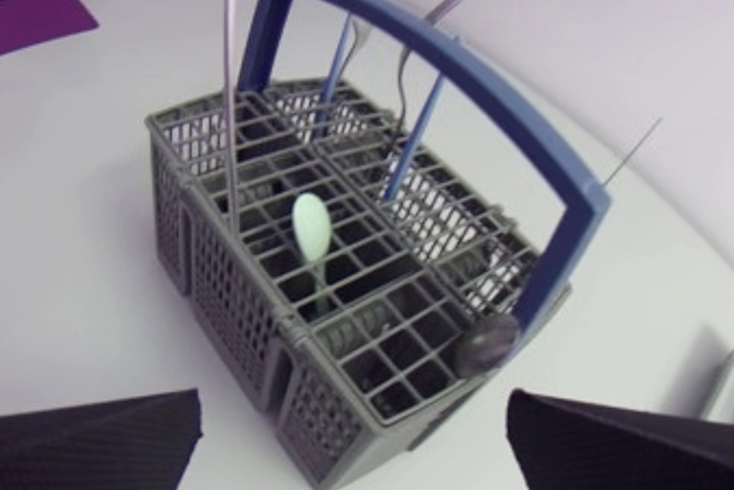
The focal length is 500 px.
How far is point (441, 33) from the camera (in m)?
0.181
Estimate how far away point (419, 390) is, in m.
0.202
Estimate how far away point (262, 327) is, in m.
0.230
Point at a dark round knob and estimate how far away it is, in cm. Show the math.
Location: (484, 338)
Edges: (457, 372), (513, 317)
Span in pixels = √((513 − 457)² + (372 − 317)²) = 78 px
Real span ≈ 3.2 cm
Distance from the camera = focal length × real span ÷ span in pixels = 500 × 3.2 ÷ 78 = 20.5 cm
